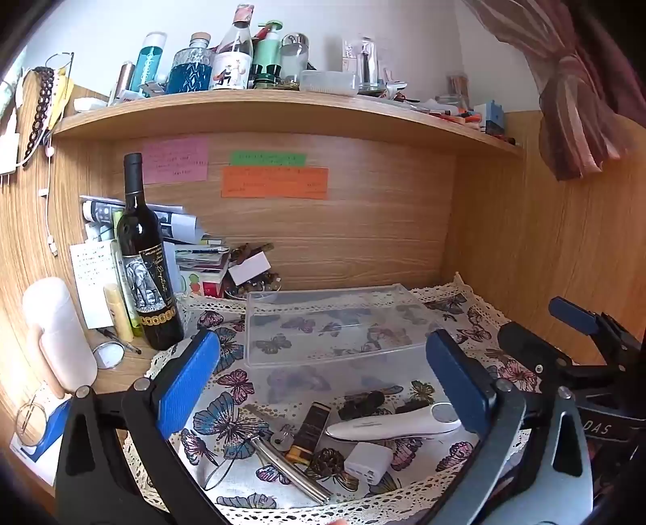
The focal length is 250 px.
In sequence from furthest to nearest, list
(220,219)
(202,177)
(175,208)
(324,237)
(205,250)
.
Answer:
(324,237) → (220,219) → (202,177) → (205,250) → (175,208)

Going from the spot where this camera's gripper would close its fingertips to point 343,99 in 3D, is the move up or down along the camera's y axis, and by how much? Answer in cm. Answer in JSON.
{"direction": "up", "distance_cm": 21.2}

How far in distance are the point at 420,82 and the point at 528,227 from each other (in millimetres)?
379

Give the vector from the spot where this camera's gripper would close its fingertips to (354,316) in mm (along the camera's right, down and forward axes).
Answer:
(57, 67, 317)

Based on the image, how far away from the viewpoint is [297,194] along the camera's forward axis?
469 millimetres

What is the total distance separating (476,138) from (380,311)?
1.154 ft

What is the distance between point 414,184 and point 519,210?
0.242 meters

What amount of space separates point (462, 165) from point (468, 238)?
0.574ft

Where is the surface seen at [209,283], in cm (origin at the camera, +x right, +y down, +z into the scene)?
(-18.7, 3.7, 37.7)

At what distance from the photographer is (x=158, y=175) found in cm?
38.7

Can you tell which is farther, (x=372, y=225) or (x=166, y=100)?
(x=372, y=225)

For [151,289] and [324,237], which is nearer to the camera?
[151,289]

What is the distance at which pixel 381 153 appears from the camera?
0.471 metres

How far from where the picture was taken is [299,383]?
0.929 feet

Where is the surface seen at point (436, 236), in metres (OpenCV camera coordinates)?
(0.279, -0.061, 0.565)

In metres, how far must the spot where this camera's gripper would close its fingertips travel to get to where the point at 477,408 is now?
0.089

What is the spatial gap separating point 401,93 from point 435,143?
0.162m

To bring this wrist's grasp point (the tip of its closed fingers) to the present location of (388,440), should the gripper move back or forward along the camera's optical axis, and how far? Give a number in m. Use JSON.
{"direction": "forward", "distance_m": 0.074}

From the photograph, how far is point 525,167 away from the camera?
31.2 cm

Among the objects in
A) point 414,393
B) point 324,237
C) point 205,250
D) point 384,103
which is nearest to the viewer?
point 384,103

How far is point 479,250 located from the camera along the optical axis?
17.96 inches

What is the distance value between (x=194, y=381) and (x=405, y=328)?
1.293 feet

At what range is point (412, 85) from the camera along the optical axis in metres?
0.411

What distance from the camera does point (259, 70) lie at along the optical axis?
27.6 centimetres

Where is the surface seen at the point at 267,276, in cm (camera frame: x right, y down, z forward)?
(-10.5, 3.0, 46.2)

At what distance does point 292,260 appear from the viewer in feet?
1.679

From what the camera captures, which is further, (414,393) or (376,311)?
(376,311)
